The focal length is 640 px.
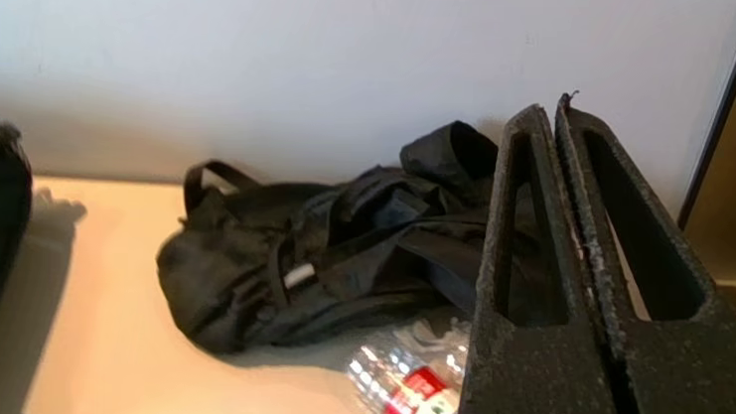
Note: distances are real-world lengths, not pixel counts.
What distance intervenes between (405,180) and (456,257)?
0.359 ft

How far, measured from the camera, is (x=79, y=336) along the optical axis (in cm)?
76.2

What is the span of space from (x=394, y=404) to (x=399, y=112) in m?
0.311

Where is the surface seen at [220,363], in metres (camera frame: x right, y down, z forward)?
(-0.148, 0.162, 0.714)

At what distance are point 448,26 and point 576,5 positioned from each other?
0.127 metres

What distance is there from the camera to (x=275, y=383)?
692mm

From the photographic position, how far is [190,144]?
0.837 metres

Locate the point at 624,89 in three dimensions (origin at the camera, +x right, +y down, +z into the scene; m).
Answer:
(0.271, -0.123, 0.639)

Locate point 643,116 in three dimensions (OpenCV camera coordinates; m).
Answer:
(0.301, -0.098, 0.662)

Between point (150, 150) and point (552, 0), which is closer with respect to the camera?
point (552, 0)

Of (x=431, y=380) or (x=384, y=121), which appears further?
(x=384, y=121)

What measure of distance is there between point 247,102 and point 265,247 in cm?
17.5

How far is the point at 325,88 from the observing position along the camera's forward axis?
2.357ft

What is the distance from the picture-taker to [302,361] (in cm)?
69.8

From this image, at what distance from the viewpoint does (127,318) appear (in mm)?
768

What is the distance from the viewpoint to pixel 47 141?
0.887 m

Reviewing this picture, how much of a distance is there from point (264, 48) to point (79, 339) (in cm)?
37.4

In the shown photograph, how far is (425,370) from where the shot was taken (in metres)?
0.603

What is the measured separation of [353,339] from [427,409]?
0.356ft

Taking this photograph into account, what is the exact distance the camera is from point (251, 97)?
752 mm
